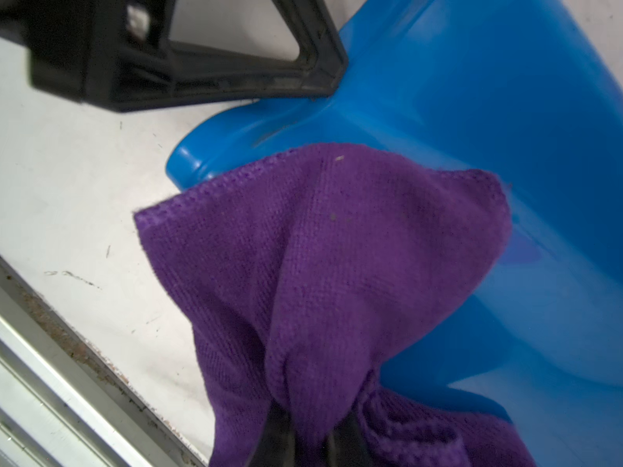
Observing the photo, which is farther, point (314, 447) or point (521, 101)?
point (521, 101)

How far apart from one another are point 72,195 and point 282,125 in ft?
0.33

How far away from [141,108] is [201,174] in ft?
0.08

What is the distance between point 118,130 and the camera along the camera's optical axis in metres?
0.11

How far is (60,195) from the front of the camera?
0.385 ft

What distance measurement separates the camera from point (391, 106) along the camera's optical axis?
106mm

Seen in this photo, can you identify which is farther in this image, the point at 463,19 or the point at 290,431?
the point at 463,19

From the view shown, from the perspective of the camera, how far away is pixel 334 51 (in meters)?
0.10

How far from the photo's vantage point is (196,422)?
138 mm

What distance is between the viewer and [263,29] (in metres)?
0.11

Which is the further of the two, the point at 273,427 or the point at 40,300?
the point at 40,300

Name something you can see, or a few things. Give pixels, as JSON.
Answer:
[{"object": "cloth", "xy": [310, 263]}]

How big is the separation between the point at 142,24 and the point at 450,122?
10.6 centimetres

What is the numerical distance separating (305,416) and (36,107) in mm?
155

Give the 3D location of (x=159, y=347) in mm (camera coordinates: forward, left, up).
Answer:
(130, 76, -53)

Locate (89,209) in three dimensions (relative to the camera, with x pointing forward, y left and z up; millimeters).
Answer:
(119, 101, 10)

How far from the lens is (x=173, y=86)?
0.07 m

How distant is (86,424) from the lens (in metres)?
0.14
